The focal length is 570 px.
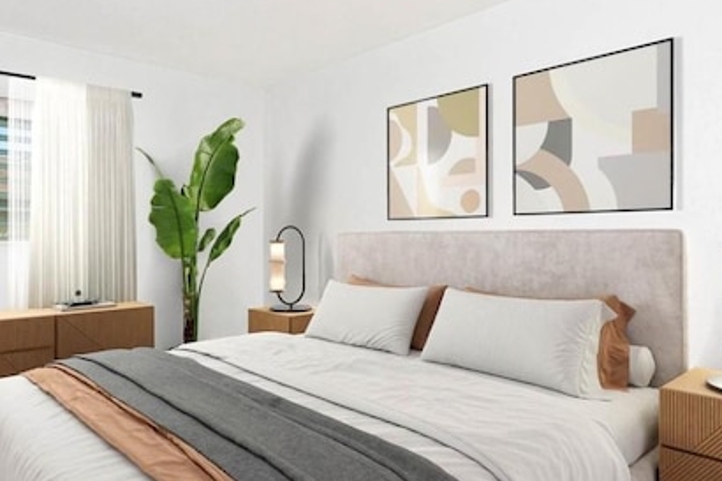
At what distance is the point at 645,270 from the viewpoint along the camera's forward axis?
8.64 feet

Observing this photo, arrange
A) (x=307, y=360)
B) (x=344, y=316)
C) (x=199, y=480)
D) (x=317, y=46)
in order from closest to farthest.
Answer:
(x=199, y=480)
(x=307, y=360)
(x=344, y=316)
(x=317, y=46)

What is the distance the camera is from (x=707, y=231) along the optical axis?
2.52 meters

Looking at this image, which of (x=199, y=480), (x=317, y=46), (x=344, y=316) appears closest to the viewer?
(x=199, y=480)

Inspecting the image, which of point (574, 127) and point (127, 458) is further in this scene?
point (574, 127)

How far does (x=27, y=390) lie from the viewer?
2.22 metres

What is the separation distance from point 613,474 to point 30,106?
384cm

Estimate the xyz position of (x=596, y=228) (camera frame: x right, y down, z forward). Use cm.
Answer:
(114, -6, 285)

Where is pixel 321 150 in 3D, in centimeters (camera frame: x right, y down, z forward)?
(-31, -69, 436)

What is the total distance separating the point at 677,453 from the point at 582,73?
5.77ft

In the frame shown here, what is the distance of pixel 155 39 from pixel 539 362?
121 inches

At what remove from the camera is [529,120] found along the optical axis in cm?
308

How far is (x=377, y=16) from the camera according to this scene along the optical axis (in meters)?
3.38

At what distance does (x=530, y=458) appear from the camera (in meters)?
1.67

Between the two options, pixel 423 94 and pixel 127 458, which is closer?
pixel 127 458

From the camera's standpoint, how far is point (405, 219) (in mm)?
3728

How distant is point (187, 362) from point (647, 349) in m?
2.04

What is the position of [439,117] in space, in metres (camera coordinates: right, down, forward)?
(0.47, -0.76, 3.51)

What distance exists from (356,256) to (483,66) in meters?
1.49

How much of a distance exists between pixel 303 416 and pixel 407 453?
16.5 inches

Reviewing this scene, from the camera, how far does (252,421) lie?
1.77 metres

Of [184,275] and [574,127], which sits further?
[184,275]

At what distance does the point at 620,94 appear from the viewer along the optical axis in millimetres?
2739
